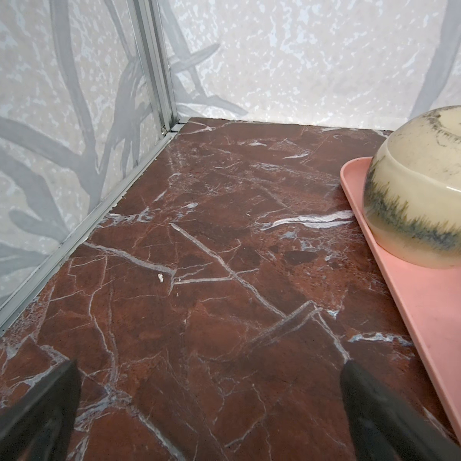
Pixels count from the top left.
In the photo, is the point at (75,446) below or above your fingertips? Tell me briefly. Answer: The point at (75,446) appears below the fingertips in the photo.
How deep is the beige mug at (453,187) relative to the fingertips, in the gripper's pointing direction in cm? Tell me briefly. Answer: Close to 8.6 cm.
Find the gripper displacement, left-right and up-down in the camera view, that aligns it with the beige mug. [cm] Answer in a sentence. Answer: Move the gripper 14.6 cm right and 3.9 cm up.
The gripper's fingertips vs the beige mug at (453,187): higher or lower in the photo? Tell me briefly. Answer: The gripper's fingertips are lower in the photo.
